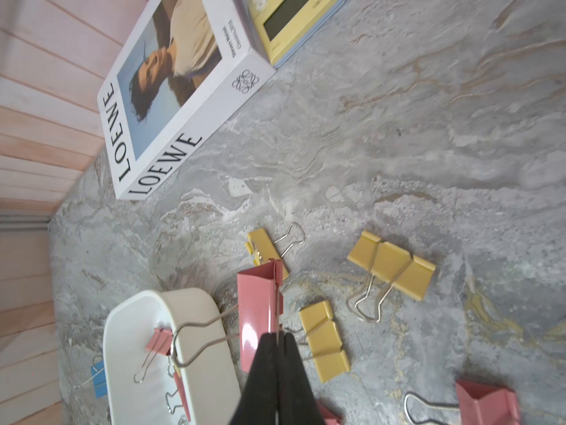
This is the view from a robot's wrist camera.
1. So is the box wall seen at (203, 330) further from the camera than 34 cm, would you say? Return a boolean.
false
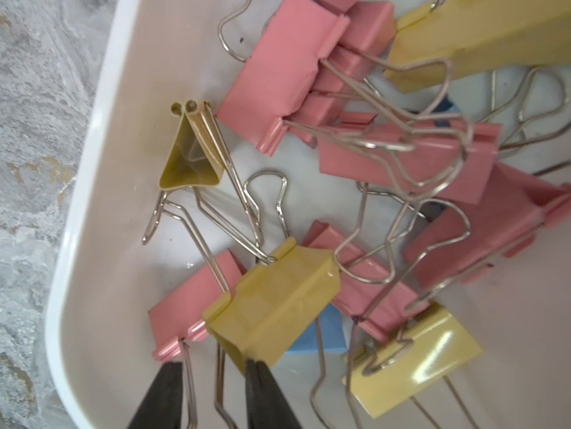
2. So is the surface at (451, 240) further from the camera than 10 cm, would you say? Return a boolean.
true
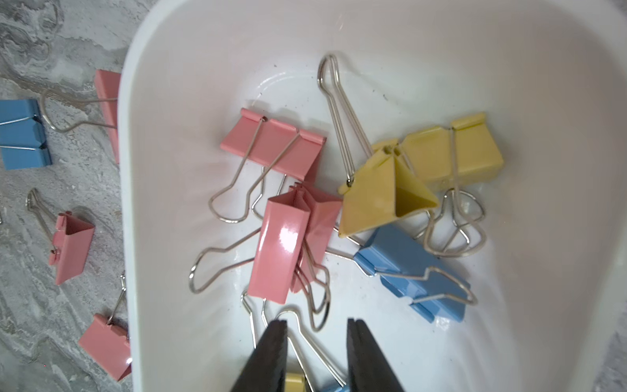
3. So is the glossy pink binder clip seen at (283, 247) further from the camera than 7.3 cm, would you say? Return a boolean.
true
